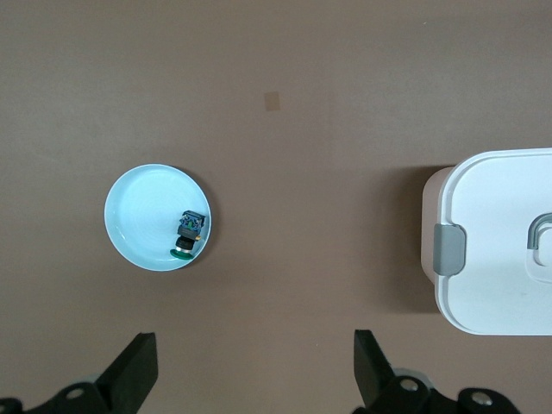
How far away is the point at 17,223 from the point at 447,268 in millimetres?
710

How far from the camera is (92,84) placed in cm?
55.7

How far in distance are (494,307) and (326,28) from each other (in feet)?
1.537

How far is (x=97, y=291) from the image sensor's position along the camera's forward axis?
612mm

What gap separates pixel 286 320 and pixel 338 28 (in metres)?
0.497

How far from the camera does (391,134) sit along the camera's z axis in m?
0.544

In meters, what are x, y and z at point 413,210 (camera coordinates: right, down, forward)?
(0.226, -0.001, 0.560)

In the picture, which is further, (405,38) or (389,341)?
(389,341)

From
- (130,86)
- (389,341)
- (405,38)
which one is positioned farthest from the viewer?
(389,341)

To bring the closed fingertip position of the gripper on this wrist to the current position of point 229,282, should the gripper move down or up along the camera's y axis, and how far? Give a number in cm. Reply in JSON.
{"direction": "down", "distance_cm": 6.6}

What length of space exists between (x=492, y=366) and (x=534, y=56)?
0.526 m

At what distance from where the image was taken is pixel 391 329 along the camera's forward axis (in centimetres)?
59.3

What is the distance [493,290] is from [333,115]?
33.8 cm

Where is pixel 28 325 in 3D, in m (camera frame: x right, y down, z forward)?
(-0.475, 0.218, 0.630)

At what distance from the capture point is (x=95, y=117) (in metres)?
0.565

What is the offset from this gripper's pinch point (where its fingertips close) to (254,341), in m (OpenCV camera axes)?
(-0.035, 0.176, 0.446)

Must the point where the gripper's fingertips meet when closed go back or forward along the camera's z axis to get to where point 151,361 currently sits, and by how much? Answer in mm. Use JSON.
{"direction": "back", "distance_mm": 19}

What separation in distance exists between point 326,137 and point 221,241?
0.830 ft

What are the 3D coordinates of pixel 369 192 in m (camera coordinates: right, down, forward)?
(0.152, -0.030, 0.559)

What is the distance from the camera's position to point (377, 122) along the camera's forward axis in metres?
0.542

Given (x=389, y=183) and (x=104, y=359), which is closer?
(x=389, y=183)

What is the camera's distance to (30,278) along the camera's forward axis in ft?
2.019

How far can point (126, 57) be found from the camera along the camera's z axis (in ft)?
1.796

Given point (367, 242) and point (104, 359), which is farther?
point (104, 359)

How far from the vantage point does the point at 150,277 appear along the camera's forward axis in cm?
60.3

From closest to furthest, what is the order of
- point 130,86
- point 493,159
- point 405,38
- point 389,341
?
1. point 493,159
2. point 405,38
3. point 130,86
4. point 389,341

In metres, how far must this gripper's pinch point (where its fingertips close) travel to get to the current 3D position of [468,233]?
0.345
